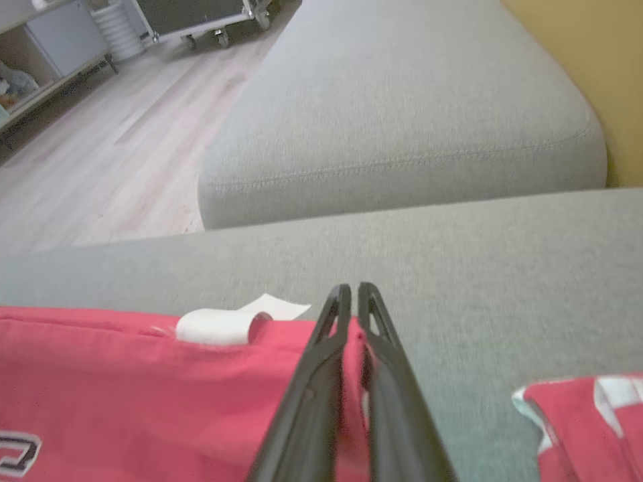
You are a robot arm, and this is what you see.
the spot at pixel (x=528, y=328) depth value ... 175mm
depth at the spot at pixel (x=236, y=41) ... 2407mm
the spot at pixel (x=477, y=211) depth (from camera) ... 275mm
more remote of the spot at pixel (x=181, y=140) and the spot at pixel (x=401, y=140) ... the spot at pixel (x=181, y=140)
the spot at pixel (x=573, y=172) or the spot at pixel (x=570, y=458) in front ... the spot at pixel (x=570, y=458)
